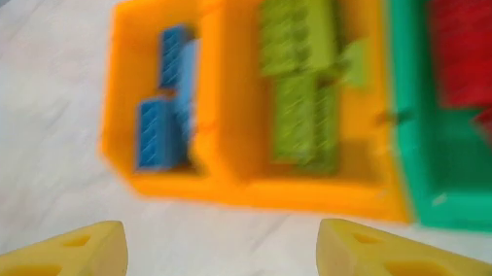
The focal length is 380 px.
I need to move sideways to line up with the blue lego near (174, 36), and the move is 1.7 inches to the left.
The forward offset of the blue lego near (174, 36) from the gripper's fingertips along the approach axis is 11.8 inches.
In the gripper's frame, the orange bin near (217, 1)'s up/down displacement from the approach line is 0.4 inches up.
The approach depth from the fingertips to the orange bin near (217, 1) is about 8.4 inches.
